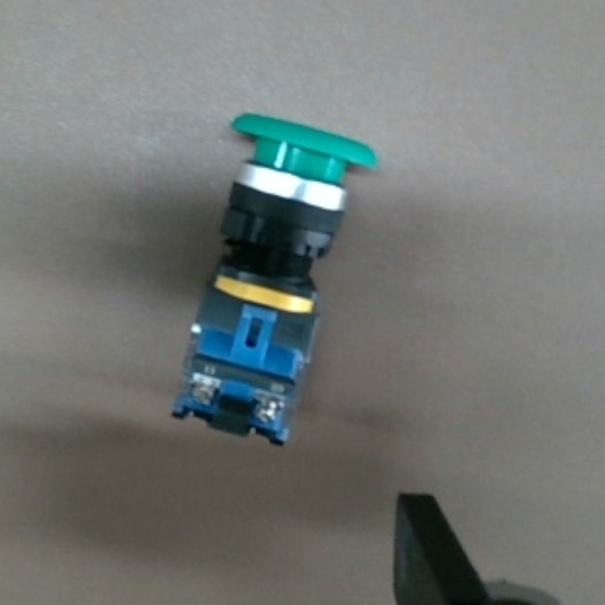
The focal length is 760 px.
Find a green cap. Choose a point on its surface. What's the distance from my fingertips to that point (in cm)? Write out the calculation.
Where the fingertips would meet: at (183, 512), depth ≈ 16.4 cm
Green cap: at (303, 151), depth ≈ 18.3 cm
Ahead = object depth − fingertip depth = 18.3 − 16.4 = 1.9 cm
Right of the fingertips ≈ 2.8 cm
Down from the fingertips ≈ -8.1 cm
Distance = √(ahead² + right² + down²) = √(1.9² + 2.8² + (-8.1)²) = 8.8 cm
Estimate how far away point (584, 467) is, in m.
0.22
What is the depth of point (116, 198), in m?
0.21
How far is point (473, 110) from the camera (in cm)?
21.0
